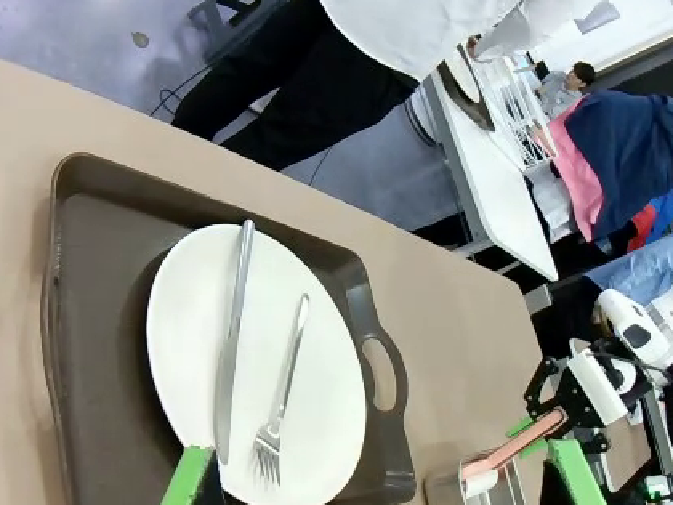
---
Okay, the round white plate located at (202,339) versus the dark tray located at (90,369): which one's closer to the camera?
The dark tray.

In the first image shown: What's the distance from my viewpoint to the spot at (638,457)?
2217 millimeters.

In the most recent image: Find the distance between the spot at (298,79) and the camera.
1187 millimeters.

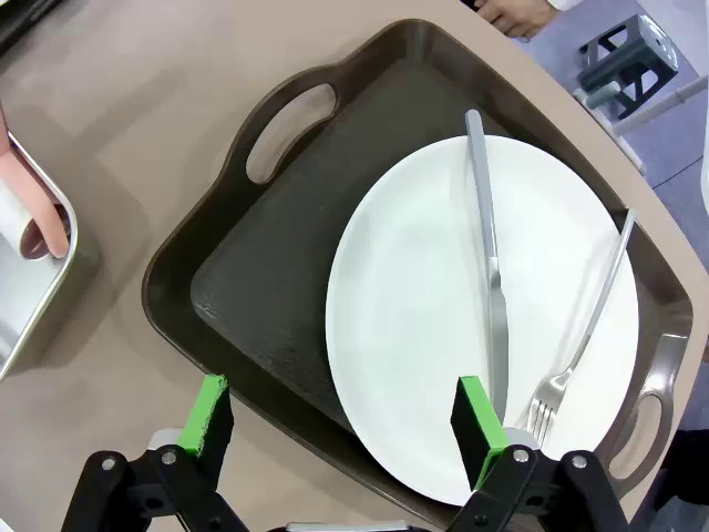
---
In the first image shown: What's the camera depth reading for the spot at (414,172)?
3357 millimeters.

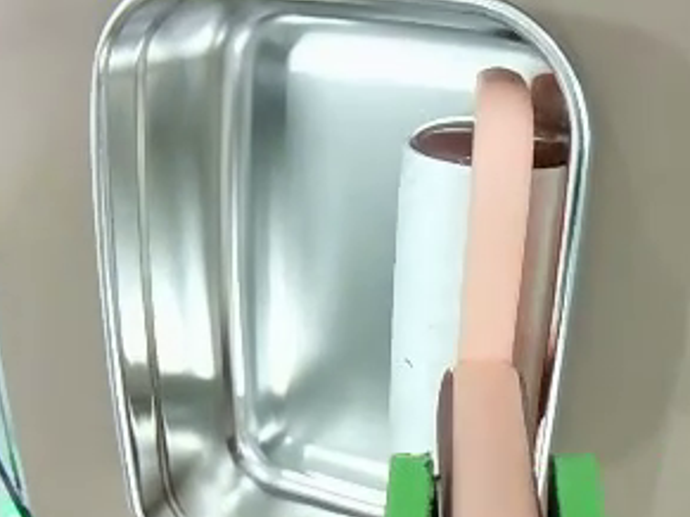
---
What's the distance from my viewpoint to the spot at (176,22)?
222 millimeters.

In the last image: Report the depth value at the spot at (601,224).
229 millimeters.

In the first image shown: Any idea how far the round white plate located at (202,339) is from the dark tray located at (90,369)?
102 millimeters.

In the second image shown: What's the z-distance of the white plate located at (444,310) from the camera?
257 millimeters.

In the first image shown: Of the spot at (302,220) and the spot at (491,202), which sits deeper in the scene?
The spot at (491,202).

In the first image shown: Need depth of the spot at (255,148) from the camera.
1302 millimeters.

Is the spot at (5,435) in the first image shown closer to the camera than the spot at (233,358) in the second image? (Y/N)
N.

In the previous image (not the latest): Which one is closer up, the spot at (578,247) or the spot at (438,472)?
The spot at (438,472).

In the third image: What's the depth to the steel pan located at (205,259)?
270 millimeters.

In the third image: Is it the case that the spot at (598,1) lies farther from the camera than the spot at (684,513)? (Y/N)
N.

